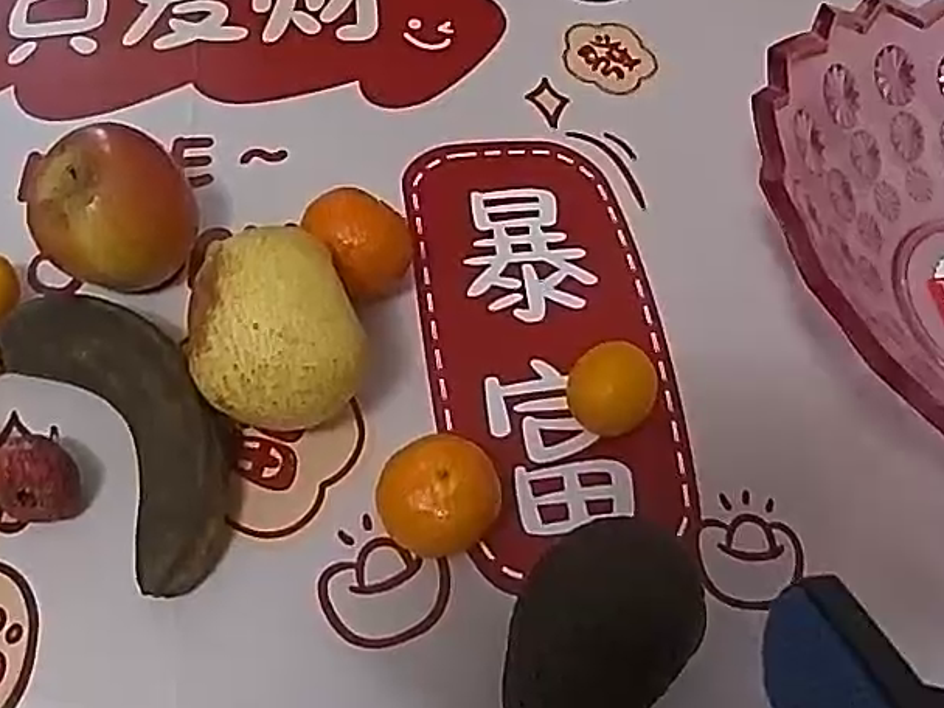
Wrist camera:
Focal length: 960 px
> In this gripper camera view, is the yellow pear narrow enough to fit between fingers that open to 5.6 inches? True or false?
true
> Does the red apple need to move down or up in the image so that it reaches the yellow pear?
down
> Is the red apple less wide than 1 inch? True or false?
false
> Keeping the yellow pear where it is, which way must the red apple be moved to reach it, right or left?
right
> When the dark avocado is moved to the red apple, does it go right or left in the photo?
left
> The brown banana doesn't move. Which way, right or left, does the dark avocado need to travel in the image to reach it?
left
